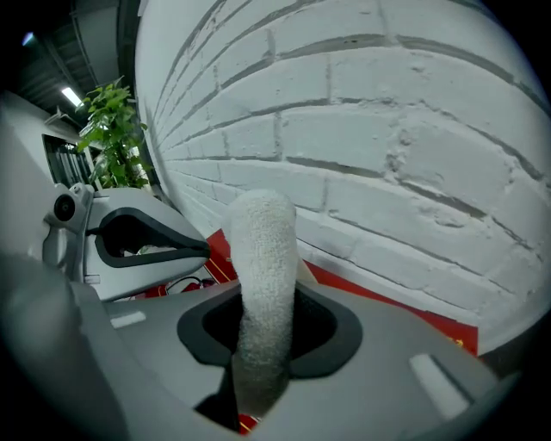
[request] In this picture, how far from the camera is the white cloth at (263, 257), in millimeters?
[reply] Around 79 mm.
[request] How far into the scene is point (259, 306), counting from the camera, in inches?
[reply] Around 2.6 in.
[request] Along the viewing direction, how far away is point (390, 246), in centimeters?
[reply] Around 11.8 cm.
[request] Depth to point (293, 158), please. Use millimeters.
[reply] Around 150 mm.
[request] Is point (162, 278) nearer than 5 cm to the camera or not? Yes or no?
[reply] No.
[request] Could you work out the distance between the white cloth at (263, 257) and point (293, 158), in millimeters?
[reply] Around 124 mm.
